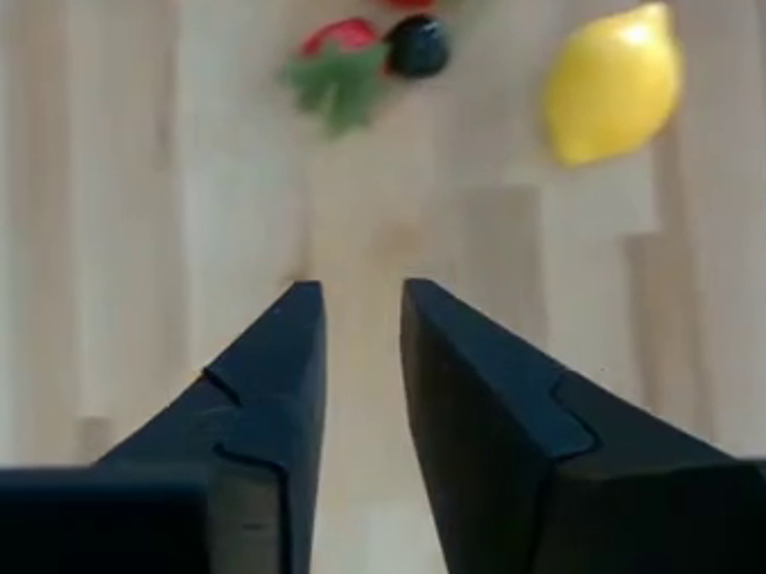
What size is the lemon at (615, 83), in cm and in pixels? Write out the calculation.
Physical span ~ 4.6 cm
Edges: (543, 103), (681, 66)
Span in the image = sqrt((681 - 543)**2 + (103 - 66)**2) = 143 px
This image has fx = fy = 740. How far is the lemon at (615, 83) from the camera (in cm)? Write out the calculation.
Distance = focal length * physical span / span in the image = 740 * 4.6 / 143 = 23.8 cm
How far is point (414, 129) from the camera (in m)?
0.278
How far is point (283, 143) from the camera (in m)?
0.281
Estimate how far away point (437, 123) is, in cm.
27.8
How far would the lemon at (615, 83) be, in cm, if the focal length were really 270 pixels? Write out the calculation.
Distance = focal length * physical span / span in the image = 270 * 4.6 / 143 = 8.7 cm
